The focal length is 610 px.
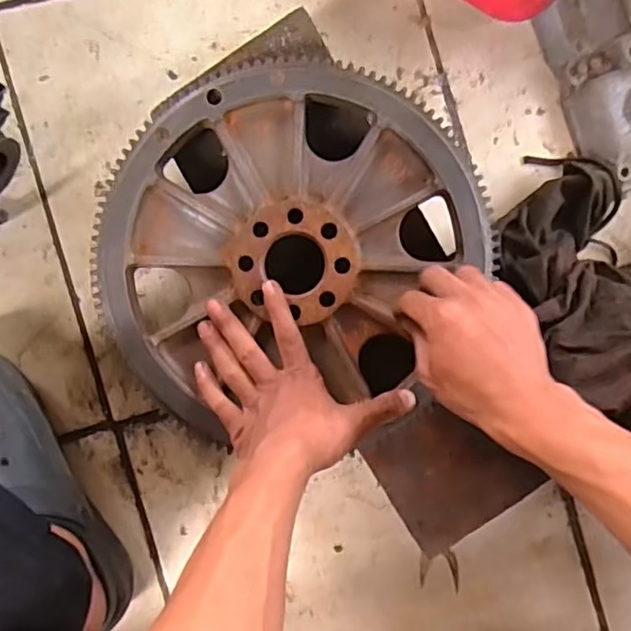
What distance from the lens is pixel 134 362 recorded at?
484mm

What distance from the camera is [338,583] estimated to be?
23.20 inches

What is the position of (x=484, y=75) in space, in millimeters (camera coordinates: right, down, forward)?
(172, -245, 619)

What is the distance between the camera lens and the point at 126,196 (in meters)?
0.485

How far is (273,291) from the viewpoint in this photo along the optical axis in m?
0.472

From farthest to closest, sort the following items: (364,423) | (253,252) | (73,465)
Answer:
(73,465) > (253,252) > (364,423)

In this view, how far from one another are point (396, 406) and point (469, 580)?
0.841 feet

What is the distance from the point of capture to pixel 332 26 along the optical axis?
1.974 feet

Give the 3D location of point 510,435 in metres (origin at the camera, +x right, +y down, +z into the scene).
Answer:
(0.120, 0.074, 0.374)

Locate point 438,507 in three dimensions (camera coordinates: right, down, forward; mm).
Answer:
(109, 170, 538)

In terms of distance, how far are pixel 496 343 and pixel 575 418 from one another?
2.60 inches

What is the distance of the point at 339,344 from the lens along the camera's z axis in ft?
1.614

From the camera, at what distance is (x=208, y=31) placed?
587mm

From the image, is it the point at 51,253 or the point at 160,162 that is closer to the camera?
the point at 160,162

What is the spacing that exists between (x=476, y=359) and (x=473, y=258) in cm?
11.6

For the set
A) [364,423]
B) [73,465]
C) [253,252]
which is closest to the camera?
[364,423]

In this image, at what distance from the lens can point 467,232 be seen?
47.9cm

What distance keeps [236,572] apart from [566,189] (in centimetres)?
47.0

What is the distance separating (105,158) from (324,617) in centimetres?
48.6

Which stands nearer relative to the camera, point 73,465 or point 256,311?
point 256,311

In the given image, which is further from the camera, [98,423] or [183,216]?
[98,423]

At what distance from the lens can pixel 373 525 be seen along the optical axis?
0.594m

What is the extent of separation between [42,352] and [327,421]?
299mm
